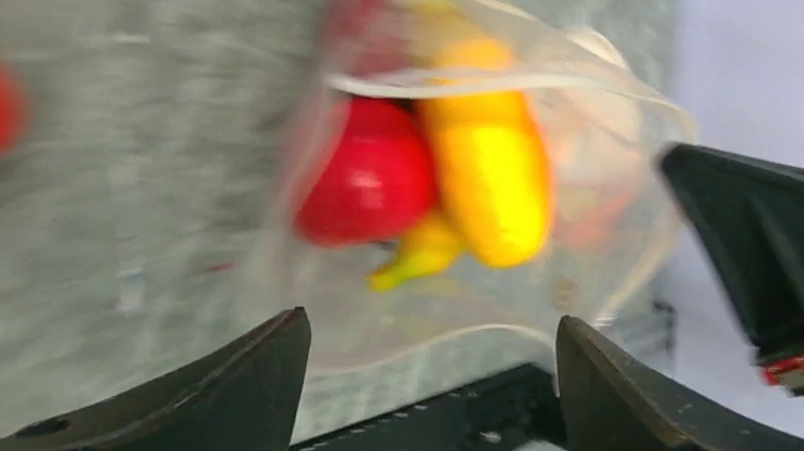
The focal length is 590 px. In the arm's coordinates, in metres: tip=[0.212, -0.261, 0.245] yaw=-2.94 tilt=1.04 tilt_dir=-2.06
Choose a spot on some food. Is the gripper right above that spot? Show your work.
Food: at (487, 171)
Going straight down, the gripper lands at: (126, 241)
Gap right in the picture ≈ 0.100 m
Gap up in the picture ≈ 0.038 m
Picture right, in the arm's axes = (cos(yaw), sin(yaw)) = (cos(-2.94), sin(-2.94)) = (-0.980, -0.200)
Picture up, in the arm's axes = (-sin(yaw), cos(yaw)) = (0.200, -0.980)
Move = gap right × picture right + gap up × picture up = 0.100 × (-0.980, -0.200) + 0.038 × (0.200, -0.980) = (-0.090, -0.057) m
Target = tip + move = (0.212, -0.261) + (-0.090, -0.057) = (0.122, -0.318) m
Distance to move = √((-0.090)² + (-0.057)²) = 0.107 m
Lined up (within 0.02 m)? 0.107 ≥ 0.02, so no
